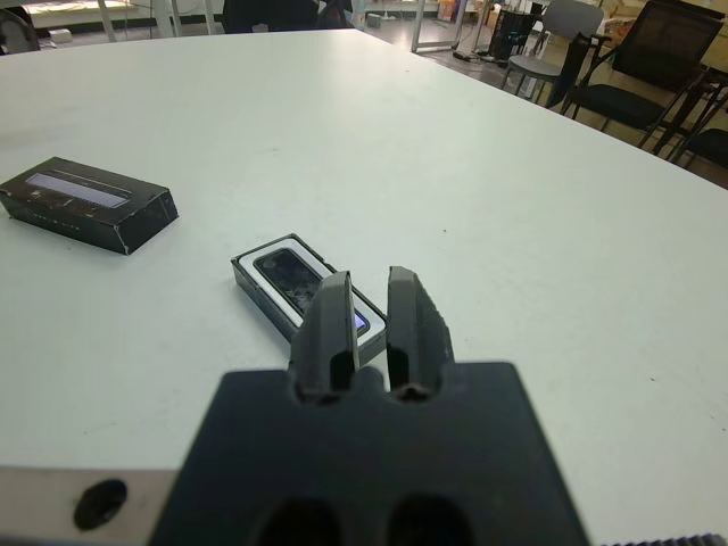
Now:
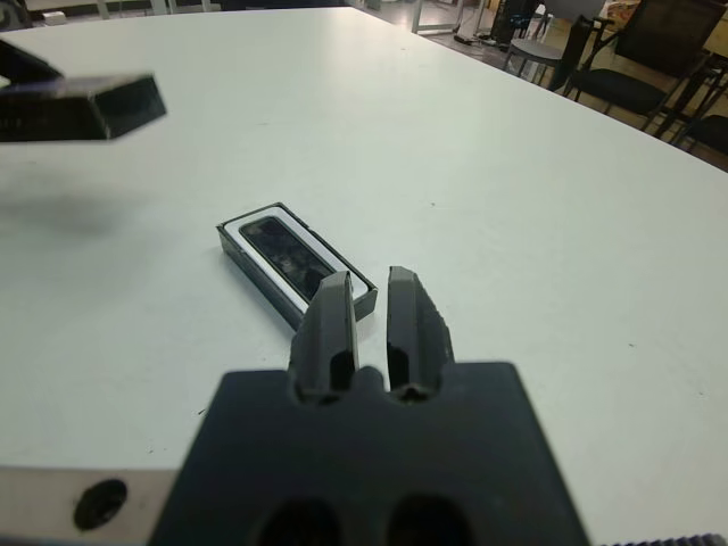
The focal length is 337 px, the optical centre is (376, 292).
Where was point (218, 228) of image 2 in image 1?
[233, 261]
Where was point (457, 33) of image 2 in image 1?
[456, 50]
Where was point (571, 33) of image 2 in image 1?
[569, 50]
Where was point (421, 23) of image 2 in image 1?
[420, 40]
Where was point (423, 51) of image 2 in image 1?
[424, 72]
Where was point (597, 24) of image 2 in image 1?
[595, 41]
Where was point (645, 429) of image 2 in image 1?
[669, 469]
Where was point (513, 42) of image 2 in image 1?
[511, 59]
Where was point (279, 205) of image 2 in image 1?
[292, 236]
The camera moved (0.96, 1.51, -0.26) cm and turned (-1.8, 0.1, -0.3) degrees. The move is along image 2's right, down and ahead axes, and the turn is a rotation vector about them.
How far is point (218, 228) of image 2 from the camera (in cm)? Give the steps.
In image 1: (233, 261)
Lens distortion: small
Corrected for the turn = (233, 261) rotated by (1.8, -0.1, 0.3) degrees = (232, 250)
Shift in y = 250 - 228 = 22 px
Pixels from centre = 250 - 292 = -42 px
Depth = (focal length * move down - pixels from centre * move ahead) / shift = (337 * 1.51 - (-42) * (-0.26)) / 22 = (508.87 - 10.92) / 22 = 497.95 / 22 = 22.6 cm
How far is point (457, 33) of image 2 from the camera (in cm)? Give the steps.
In image 1: (456, 50)
Lens distortion: small
Corrected for the turn = (456, 50) rotated by (1.8, -0.1, 0.3) degrees = (459, 34)
Shift in x = 459 - 457 = 2 px, too small to triangulate
Depth ≈ 343.4 cm
